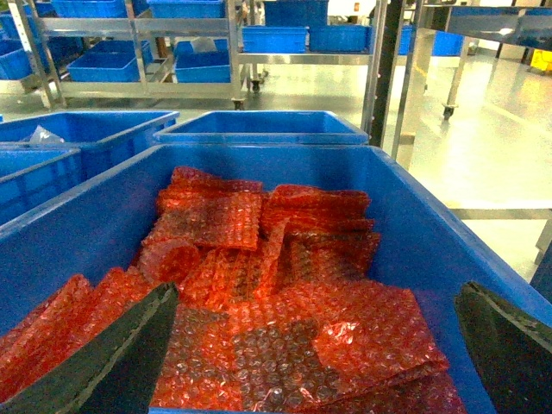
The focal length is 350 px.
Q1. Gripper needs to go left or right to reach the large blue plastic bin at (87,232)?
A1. left

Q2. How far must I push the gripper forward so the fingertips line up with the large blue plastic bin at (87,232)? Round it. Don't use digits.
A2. eight inches

